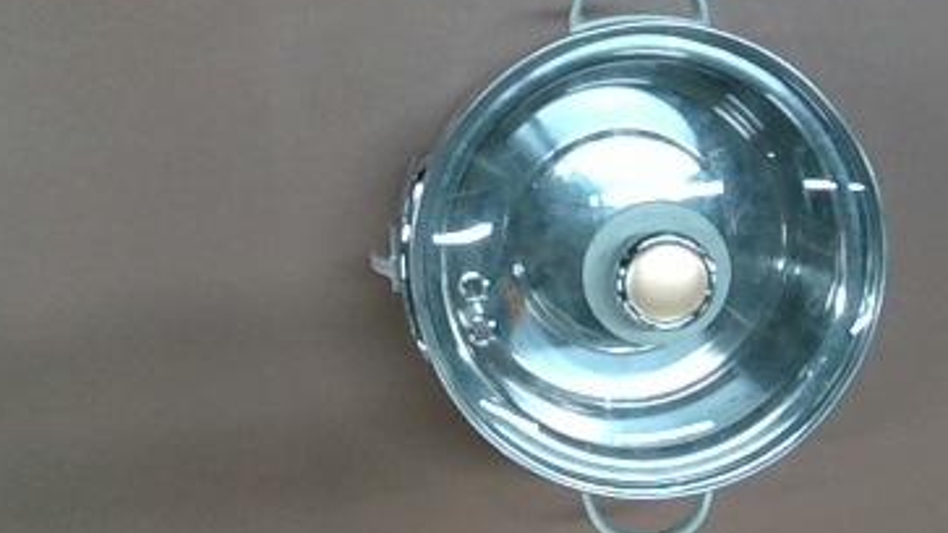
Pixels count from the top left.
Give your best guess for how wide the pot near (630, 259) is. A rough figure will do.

10 inches, roughly.

